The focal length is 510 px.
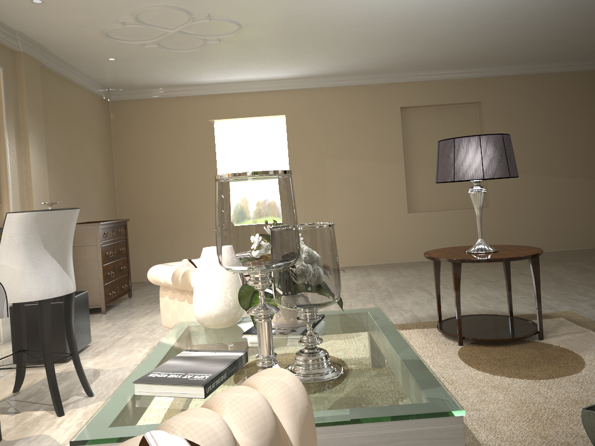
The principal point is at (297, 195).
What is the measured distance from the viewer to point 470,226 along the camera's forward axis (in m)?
6.45

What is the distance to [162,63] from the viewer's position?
17.2ft

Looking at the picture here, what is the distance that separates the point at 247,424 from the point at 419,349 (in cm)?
216

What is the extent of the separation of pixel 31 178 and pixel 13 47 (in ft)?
3.45

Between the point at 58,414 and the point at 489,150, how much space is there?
2.55 m

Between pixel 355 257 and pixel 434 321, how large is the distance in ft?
9.84

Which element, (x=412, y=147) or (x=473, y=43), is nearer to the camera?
(x=473, y=43)

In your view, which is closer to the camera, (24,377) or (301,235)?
(301,235)

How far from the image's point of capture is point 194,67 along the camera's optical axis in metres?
5.50

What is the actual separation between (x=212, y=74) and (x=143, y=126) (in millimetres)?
1195

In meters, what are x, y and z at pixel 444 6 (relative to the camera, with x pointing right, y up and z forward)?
(1.19, 1.53, 4.16)

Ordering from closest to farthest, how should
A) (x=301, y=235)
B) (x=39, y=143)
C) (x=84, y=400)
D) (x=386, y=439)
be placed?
(x=386, y=439), (x=301, y=235), (x=84, y=400), (x=39, y=143)

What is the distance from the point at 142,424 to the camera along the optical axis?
275 inches

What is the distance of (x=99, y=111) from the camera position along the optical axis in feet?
19.7

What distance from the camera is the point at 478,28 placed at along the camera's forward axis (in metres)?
4.83

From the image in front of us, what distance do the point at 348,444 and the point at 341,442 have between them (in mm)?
20

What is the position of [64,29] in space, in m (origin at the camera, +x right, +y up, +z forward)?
(-1.86, 1.33, 4.10)

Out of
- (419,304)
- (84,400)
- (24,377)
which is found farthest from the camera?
(419,304)

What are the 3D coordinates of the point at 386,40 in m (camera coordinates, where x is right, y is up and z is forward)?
(0.86, 1.51, 5.00)

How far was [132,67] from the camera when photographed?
5331 millimetres

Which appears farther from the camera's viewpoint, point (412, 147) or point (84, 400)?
point (412, 147)

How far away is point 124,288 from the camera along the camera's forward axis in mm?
5128

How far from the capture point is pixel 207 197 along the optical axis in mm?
6403
